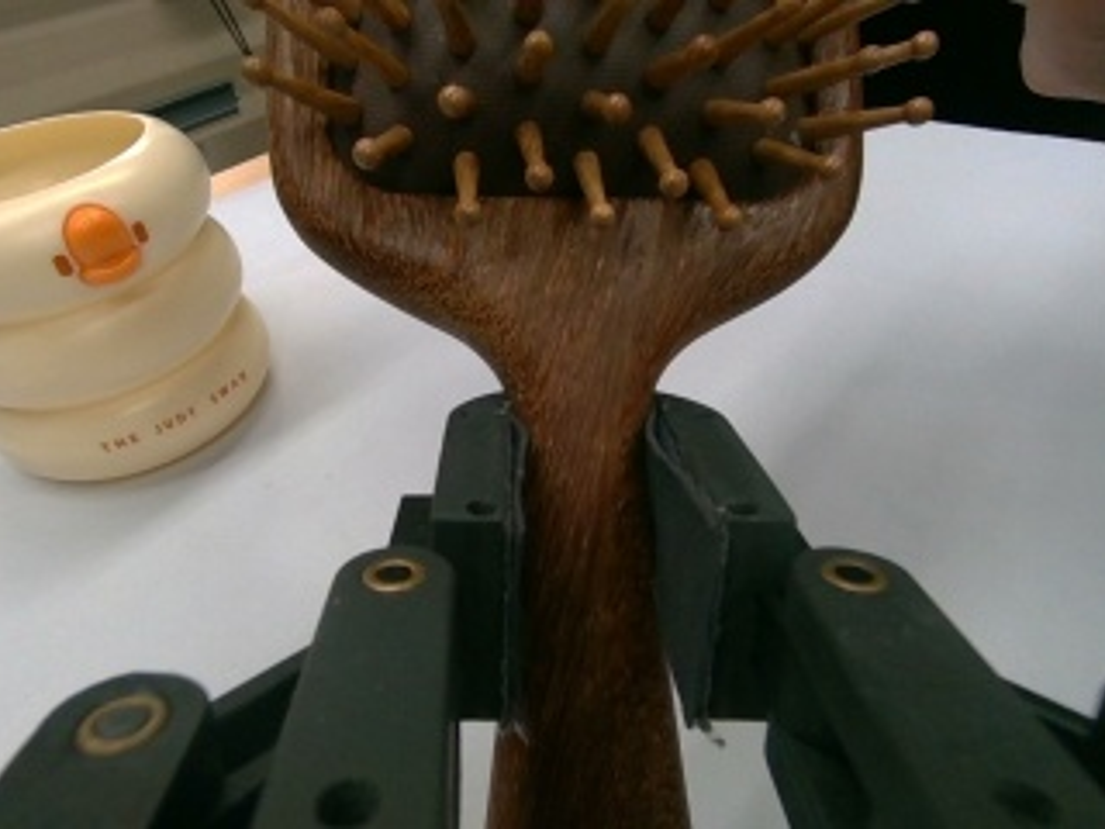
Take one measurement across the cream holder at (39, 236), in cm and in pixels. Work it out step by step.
Actual size ≈ 12.4 cm
Opposite edges: (0, 134), (126, 474)
Size in pixels = √((126 − 0)² + (474 − 134)²) = 363 px
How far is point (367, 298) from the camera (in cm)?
33.5
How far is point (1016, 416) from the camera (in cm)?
23.3
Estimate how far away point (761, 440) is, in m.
0.238
